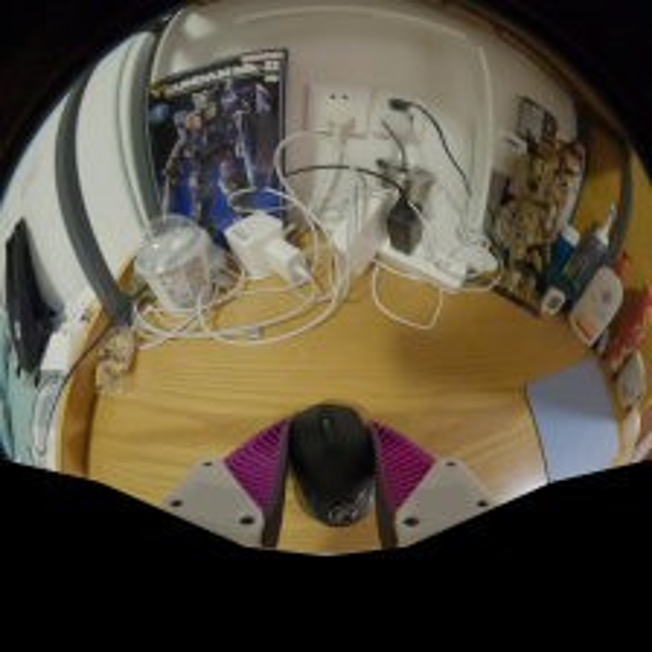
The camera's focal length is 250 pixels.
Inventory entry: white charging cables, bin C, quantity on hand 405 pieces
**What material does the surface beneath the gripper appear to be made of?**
Wood

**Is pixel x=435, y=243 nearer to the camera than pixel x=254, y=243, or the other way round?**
Pixel x=254, y=243

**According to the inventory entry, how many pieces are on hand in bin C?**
There are 405 pieces on hand in bin C.

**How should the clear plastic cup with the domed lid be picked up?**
Grip it gently around the sides so the thin plastic isn't crushed, and keep clear of the nearby cables.

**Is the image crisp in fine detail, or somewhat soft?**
It is somewhat soft, with fine details and small print blurred.

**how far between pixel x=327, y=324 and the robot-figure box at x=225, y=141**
Approx. 27.9 centimetres

